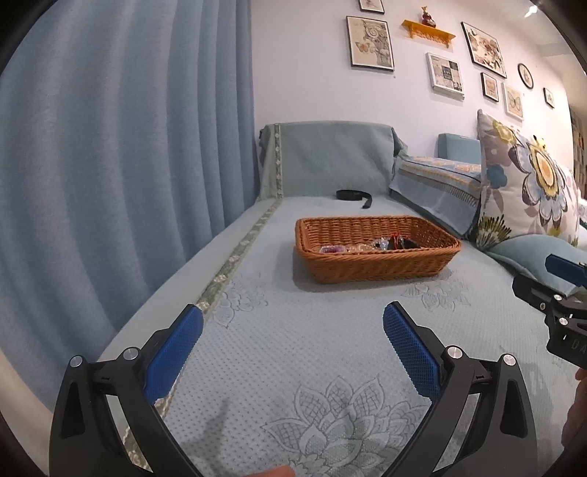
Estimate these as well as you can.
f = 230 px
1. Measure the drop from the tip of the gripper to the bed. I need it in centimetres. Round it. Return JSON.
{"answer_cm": 12}
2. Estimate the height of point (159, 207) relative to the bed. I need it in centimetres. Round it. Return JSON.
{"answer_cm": 12}
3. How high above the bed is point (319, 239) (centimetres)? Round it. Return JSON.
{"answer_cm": 3}
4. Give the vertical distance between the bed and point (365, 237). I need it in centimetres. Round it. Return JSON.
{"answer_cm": 3}
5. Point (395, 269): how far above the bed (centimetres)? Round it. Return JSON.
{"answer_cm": 3}
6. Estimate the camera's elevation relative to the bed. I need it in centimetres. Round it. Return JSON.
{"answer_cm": 20}
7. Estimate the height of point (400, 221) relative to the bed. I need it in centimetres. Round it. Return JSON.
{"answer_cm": 6}
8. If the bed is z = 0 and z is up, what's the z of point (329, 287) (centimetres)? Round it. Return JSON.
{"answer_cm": 0}
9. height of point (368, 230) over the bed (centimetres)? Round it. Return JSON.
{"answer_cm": 4}
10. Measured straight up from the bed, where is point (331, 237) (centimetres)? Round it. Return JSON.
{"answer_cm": 3}
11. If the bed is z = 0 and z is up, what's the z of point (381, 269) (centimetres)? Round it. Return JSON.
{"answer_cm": 3}
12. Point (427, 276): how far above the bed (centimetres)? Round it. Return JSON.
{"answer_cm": 0}
